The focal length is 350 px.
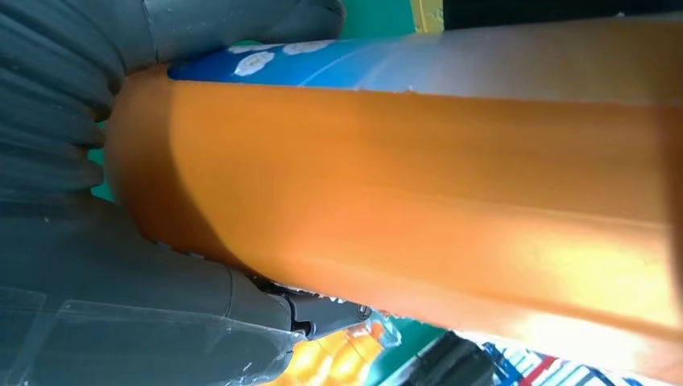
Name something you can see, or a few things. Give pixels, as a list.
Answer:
- bottle [420, 202]

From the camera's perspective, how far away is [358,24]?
219 mm

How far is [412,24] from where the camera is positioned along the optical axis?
0.24 m
